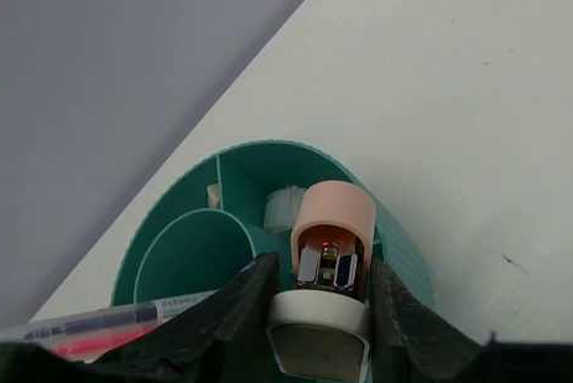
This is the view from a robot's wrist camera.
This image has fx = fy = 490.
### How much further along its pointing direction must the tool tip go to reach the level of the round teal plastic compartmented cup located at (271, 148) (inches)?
3.6 inches

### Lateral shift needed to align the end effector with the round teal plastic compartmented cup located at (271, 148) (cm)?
2.9 centimetres to the left

